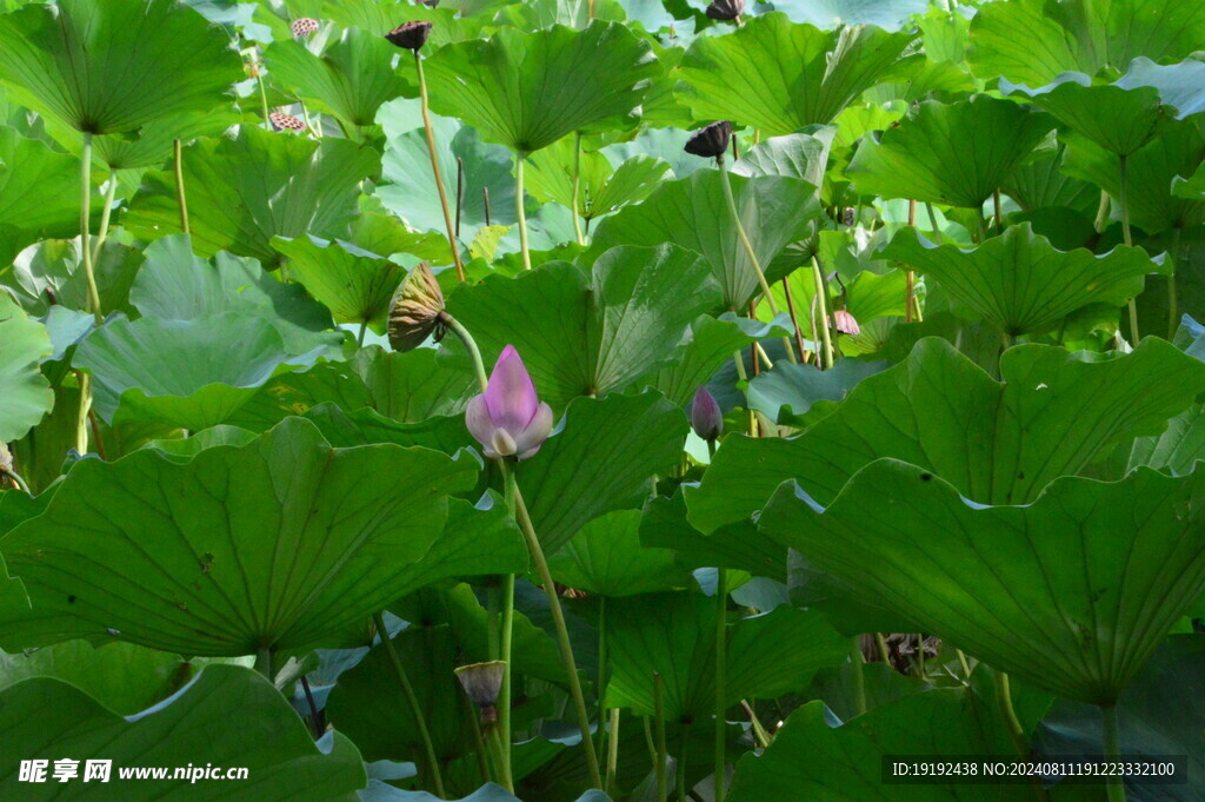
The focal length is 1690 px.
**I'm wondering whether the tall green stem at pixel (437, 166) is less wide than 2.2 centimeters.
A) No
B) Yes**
B

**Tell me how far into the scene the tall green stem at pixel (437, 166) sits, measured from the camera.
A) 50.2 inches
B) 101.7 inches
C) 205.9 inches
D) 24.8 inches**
B

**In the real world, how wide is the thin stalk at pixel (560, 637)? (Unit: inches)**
0.4 inches.

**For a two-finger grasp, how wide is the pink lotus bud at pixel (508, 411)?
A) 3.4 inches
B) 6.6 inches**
A

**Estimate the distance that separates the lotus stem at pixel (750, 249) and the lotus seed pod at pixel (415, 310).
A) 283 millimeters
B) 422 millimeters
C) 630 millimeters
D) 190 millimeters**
C

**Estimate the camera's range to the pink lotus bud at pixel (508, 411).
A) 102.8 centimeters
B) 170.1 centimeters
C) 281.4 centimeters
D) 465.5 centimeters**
B

